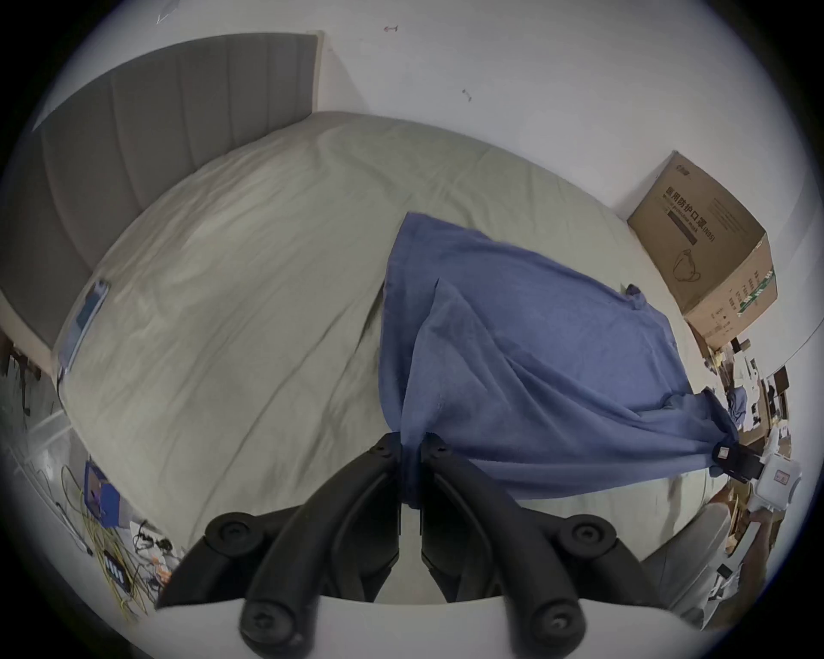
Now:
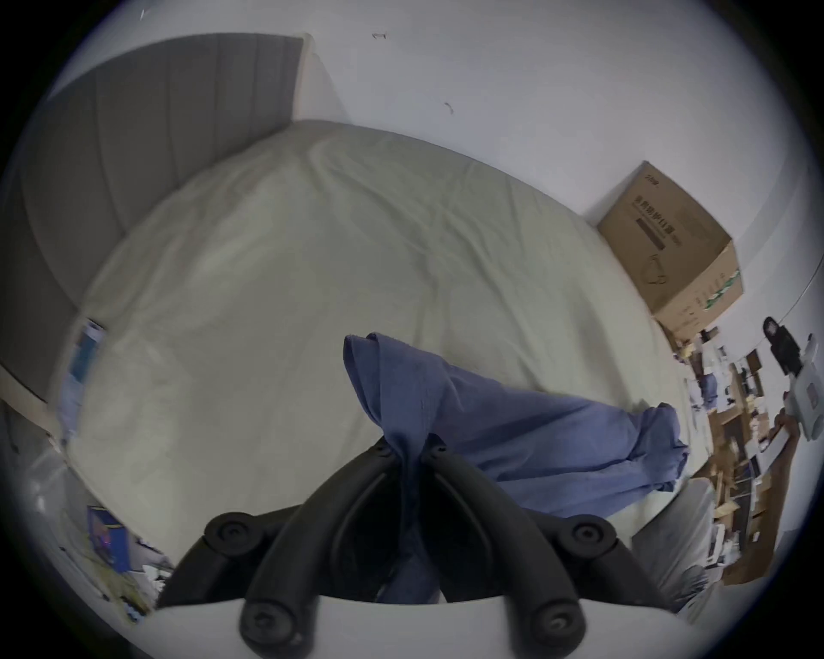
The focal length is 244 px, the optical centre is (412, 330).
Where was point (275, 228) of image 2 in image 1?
[268, 200]
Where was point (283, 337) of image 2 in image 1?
[247, 293]
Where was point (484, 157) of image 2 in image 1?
[505, 145]
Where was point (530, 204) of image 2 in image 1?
[551, 190]
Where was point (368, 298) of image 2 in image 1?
[340, 259]
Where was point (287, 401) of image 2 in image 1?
[234, 351]
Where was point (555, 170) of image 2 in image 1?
[581, 160]
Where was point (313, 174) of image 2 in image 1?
[317, 155]
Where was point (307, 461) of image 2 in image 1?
[238, 414]
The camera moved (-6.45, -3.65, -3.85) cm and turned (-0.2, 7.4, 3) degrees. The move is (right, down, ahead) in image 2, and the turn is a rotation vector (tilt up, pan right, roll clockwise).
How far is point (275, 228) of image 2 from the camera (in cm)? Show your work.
In image 1: (268, 200)
Lens distortion: too large to triangulate
Depth ≈ 29.9 cm
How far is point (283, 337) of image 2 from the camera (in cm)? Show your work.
In image 1: (247, 293)
Lens distortion: too large to triangulate
Depth ≈ 22.5 cm
